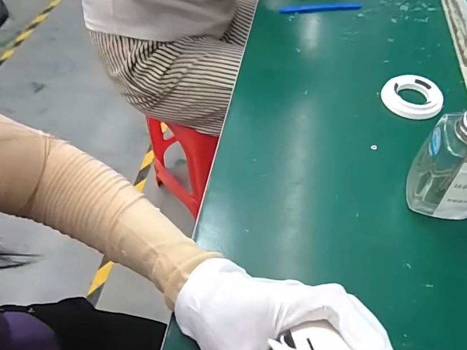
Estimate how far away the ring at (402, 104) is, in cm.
43.2
